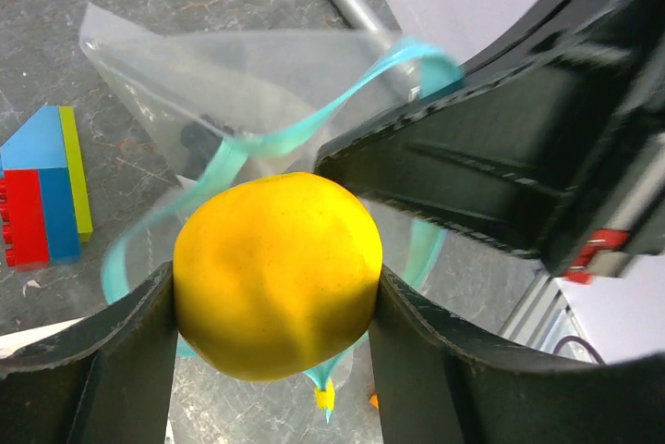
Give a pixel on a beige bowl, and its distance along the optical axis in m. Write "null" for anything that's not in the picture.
null
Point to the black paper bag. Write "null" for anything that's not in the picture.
null
Before I do anything, I need to know how wide the yellow toy fruit is. Give it in m. Use a full sentence. Write "null" for anything that's not in the picture.
To fit around the yellow toy fruit, the fingers should spread 0.062 m.
